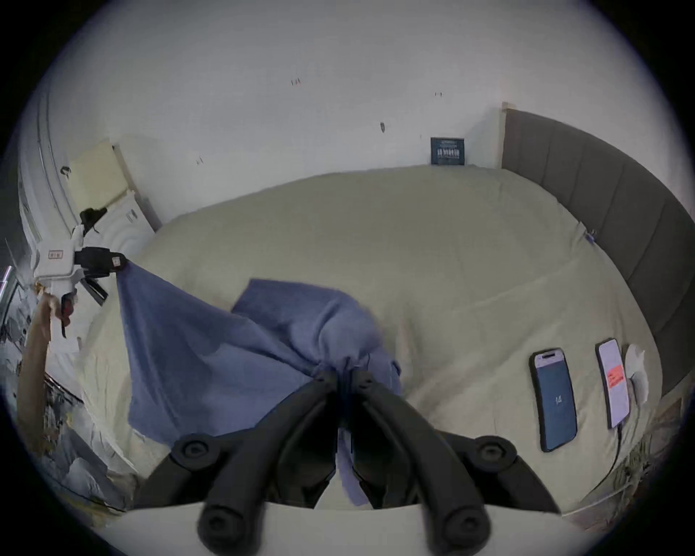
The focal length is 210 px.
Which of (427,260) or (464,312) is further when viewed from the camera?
(427,260)

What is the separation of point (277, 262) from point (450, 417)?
42.8cm

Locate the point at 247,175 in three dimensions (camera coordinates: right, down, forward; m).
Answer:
(-0.529, -0.543, 0.919)

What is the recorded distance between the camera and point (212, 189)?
958 mm

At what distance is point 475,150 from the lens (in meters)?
0.760

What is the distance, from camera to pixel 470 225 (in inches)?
16.55

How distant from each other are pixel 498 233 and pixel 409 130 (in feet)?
2.220

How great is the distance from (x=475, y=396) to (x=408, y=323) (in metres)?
0.144

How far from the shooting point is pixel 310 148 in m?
0.832

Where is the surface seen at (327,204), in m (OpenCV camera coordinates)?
(-0.065, -0.232, 0.617)

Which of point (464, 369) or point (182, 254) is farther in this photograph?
point (182, 254)

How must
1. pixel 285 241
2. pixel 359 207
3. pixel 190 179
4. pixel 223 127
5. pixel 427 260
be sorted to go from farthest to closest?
pixel 190 179 > pixel 223 127 > pixel 359 207 > pixel 285 241 > pixel 427 260

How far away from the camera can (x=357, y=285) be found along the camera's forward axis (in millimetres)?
360

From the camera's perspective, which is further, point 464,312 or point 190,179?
point 190,179

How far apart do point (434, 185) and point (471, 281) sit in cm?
44.4

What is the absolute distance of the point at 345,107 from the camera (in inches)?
27.23

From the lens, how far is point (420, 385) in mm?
230

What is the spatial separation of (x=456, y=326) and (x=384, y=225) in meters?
0.292

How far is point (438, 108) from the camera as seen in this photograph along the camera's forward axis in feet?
2.140

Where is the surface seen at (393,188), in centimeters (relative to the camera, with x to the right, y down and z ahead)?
(15.4, -30.3, 63.7)

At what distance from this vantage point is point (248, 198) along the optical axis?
0.876 m

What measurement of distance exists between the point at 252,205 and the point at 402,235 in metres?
0.658

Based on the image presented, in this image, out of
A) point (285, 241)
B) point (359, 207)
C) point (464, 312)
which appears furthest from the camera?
point (359, 207)
